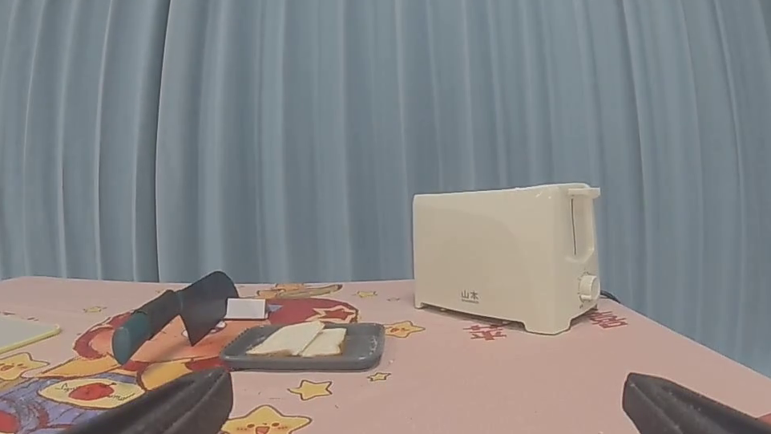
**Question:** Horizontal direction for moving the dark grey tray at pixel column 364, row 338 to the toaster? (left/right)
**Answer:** Right.

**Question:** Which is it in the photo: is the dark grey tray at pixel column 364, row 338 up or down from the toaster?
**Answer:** Down.

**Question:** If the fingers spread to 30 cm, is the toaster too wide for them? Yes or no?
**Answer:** No.

